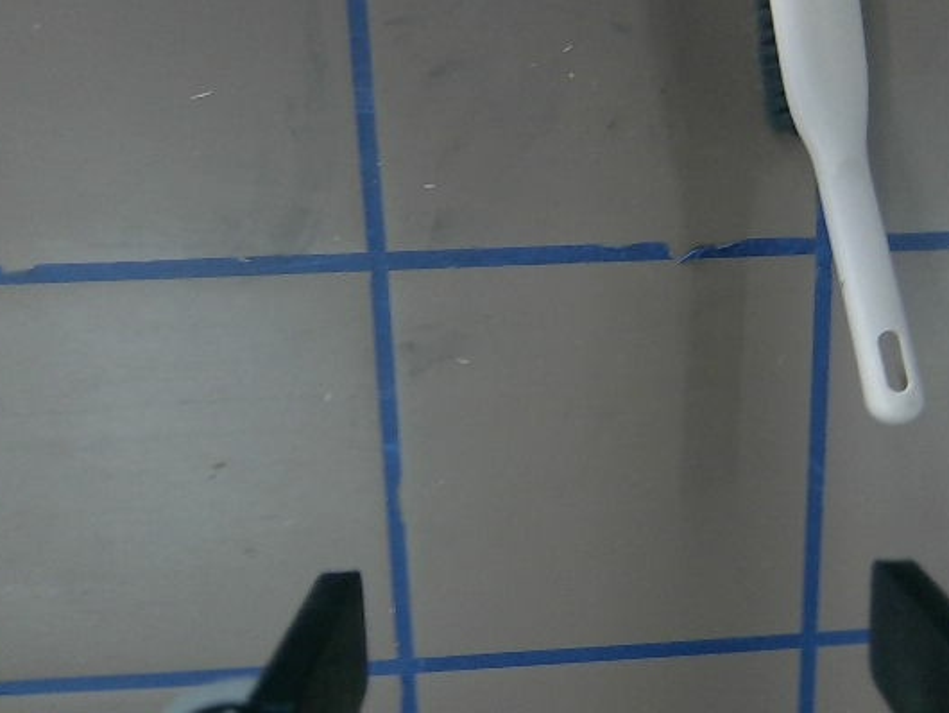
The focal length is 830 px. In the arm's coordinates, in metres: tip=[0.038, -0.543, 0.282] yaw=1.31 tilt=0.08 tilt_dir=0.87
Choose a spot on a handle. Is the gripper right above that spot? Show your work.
Handle: pixel (878, 326)
Going straight down, the gripper lands at: (538, 321)
Offset right in the picture ≈ 0.147 m
Offset up in the picture ≈ 0.006 m
Picture right, in the arm's axes = (cos(yaw), sin(yaw)) = (cos(1.31), sin(1.31)) = (0.258, 0.966)
Picture up, in the arm's axes = (-sin(yaw), cos(yaw)) = (-0.966, 0.258)
Move = offset right · picture right + offset up · picture up = 0.147 · (0.258, 0.966) + 0.006 · (-0.966, 0.258) = (0.032, 0.144) m
Target = tip + move = (0.038, -0.543) + (0.032, 0.144) = (0.070, -0.399) m
Distance to move = √(0.032² + 0.144²) = 0.148 m
Lined up (within 0.02 m)? 0.148 ≥ 0.02, so no
